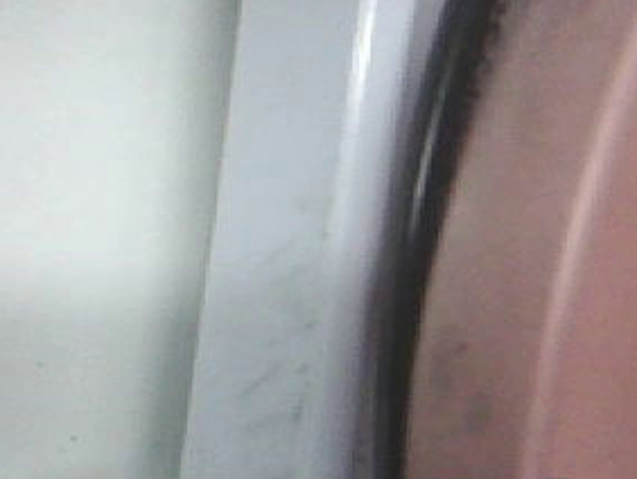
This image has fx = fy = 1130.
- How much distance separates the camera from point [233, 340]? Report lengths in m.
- roughly 0.141 metres
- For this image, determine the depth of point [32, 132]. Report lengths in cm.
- roughly 16.0 centimetres
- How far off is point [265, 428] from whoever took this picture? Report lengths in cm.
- roughly 13.4 centimetres
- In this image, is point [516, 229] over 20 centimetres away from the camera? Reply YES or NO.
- NO
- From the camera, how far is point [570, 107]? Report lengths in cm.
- roughly 10.3 centimetres
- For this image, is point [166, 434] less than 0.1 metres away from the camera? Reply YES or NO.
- NO
